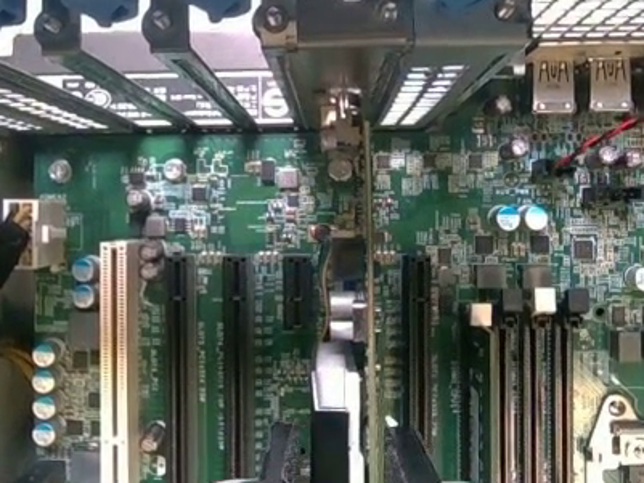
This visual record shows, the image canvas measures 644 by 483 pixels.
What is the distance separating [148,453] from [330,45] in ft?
0.550

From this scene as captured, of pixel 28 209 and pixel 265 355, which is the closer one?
pixel 28 209

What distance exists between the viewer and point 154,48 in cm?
11.3

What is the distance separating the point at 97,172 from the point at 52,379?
0.074 m

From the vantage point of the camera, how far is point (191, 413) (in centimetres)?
22.3

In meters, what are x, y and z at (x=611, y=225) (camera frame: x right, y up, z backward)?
(0.099, 0.006, -0.220)

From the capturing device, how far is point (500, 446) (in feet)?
0.725

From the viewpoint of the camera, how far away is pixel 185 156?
0.222 meters

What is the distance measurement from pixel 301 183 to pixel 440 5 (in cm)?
11.7

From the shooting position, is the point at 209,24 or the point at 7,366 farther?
the point at 7,366

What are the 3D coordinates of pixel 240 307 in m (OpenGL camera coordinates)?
(-0.028, -0.022, -0.218)

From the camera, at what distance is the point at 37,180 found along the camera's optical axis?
0.222m

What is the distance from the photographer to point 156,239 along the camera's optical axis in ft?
0.728

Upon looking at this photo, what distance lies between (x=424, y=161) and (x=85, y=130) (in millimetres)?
118

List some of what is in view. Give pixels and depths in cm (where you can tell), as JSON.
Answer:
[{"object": "gpu", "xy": [338, 429]}, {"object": "green motherboard", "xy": [487, 247], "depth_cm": 22.0}]

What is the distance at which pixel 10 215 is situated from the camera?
0.629 feet

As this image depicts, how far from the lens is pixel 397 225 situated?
221mm

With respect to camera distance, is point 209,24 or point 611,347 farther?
point 611,347
